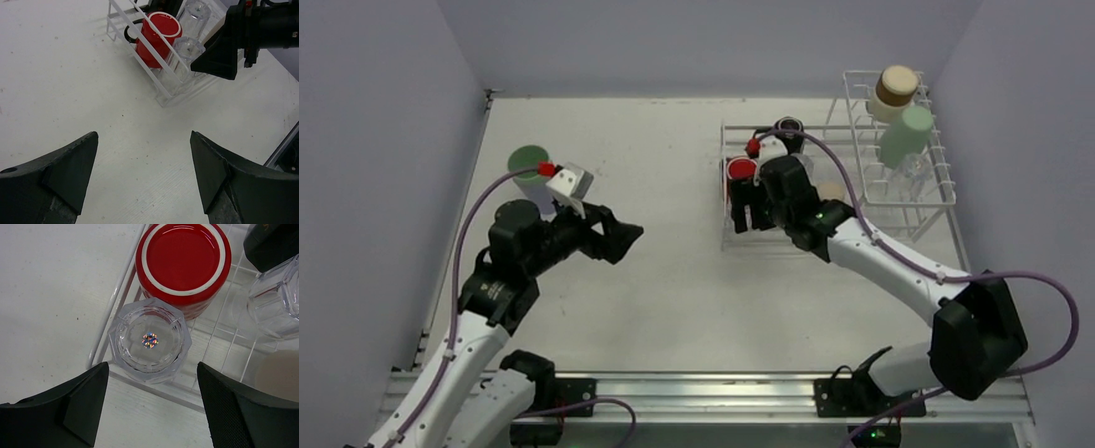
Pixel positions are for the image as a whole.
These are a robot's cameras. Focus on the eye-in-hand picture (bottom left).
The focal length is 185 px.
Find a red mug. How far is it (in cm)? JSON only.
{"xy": [182, 261], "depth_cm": 15.2}
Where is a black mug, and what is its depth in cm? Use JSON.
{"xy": [271, 238], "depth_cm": 18.1}
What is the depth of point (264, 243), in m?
0.191
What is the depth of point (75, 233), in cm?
29.7
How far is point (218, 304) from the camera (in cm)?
27.5
